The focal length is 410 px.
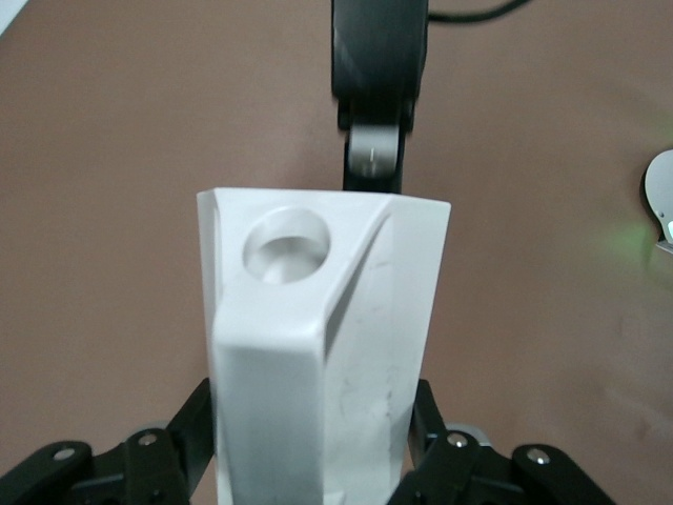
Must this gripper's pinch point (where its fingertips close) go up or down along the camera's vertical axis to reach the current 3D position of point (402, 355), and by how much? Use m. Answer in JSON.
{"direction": "up", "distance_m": 0.032}

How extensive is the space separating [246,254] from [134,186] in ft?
1.65

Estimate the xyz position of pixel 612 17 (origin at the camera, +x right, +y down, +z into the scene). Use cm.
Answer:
(47.8, -42.0, 70.9)

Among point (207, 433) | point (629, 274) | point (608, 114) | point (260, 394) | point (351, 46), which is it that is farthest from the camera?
point (608, 114)

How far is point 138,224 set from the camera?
526 millimetres

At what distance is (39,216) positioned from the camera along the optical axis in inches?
20.05

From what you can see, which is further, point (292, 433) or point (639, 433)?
point (639, 433)

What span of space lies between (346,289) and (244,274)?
1.03 inches

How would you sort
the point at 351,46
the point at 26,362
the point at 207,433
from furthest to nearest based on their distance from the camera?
the point at 26,362 > the point at 351,46 > the point at 207,433

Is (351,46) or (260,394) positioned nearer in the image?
(260,394)

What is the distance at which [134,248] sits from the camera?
1.704 feet

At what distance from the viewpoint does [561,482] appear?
9.3cm

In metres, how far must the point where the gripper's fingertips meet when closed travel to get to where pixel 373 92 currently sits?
0.17

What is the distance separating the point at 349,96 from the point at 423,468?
0.19 metres

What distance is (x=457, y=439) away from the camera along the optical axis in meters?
0.11

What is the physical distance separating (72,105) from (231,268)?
58.7cm

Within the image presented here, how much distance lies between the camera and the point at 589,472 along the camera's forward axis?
55.6cm

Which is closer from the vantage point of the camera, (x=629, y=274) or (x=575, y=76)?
(x=629, y=274)

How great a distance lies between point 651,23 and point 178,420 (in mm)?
965

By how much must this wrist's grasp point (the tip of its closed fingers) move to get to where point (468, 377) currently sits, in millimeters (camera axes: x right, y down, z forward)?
(186, 102, 390)

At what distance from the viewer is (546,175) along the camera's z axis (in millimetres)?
631

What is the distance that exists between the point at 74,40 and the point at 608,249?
0.83m

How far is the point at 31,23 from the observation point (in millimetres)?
553

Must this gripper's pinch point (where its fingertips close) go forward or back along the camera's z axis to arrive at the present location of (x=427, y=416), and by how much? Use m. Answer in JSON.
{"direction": "back", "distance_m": 0.037}

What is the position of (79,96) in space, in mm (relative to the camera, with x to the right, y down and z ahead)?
(-351, -217, 544)

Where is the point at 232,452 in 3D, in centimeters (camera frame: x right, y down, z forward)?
(-2.7, 5.0, 10.4)

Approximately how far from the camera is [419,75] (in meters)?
0.22
